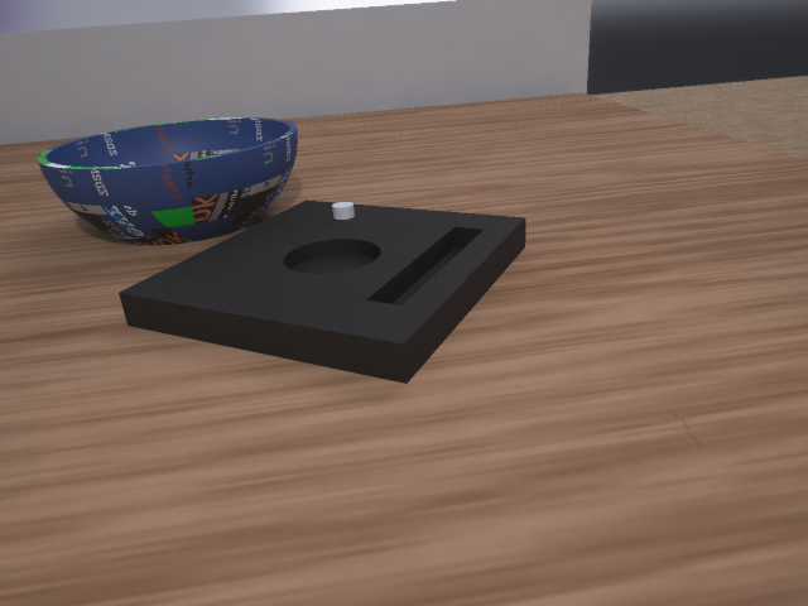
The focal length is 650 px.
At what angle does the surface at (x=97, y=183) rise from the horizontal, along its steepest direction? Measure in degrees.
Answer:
81 degrees
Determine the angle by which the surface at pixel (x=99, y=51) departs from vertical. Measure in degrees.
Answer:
0 degrees
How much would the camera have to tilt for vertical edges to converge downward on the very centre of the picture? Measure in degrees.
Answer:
65 degrees
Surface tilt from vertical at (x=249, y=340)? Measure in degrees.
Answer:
0 degrees
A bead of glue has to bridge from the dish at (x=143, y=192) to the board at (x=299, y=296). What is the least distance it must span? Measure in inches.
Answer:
0.7 in
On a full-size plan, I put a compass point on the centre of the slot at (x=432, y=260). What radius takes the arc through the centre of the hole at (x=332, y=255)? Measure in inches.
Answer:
1.7 in
